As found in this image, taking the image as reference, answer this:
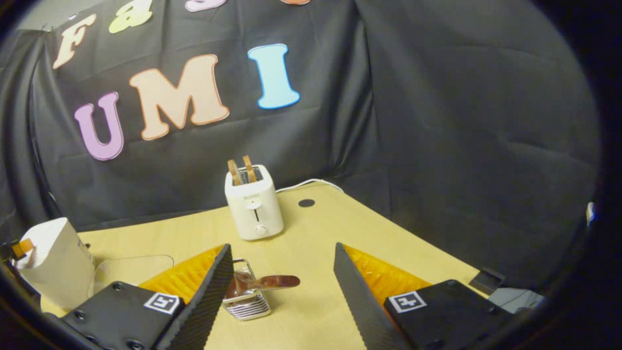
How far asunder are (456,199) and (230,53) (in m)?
1.173

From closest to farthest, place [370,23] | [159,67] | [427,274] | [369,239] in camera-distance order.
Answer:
[427,274], [369,239], [159,67], [370,23]

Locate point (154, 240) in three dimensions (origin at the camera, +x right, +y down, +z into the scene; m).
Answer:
(-0.505, 0.257, 0.532)

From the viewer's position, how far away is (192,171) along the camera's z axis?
0.789m

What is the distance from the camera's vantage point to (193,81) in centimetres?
68.5

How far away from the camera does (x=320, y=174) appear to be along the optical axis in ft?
3.178

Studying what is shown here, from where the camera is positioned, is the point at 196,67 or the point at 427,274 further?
the point at 196,67

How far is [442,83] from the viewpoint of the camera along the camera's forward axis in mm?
636

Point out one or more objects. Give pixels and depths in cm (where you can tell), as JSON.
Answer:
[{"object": "wooden table", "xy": [326, 329]}, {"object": "wooden spoon", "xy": [268, 281], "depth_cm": 22.5}, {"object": "ribbed chopstick holder", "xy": [246, 304], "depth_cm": 27.8}, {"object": "white toaster", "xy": [254, 205], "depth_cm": 50.1}, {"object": "rice cooker", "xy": [59, 263]}]

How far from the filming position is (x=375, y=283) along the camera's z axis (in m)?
0.096

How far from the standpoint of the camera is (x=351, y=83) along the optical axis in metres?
0.895

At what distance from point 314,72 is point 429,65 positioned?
0.506 meters

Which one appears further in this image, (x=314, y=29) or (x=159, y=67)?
(x=314, y=29)

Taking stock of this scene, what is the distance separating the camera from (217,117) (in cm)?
77.2

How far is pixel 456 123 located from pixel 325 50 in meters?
0.665

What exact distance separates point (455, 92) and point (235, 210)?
0.870m

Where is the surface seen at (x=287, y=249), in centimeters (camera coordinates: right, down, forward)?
(-5.6, 21.6, 50.7)

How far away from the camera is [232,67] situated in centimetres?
72.9
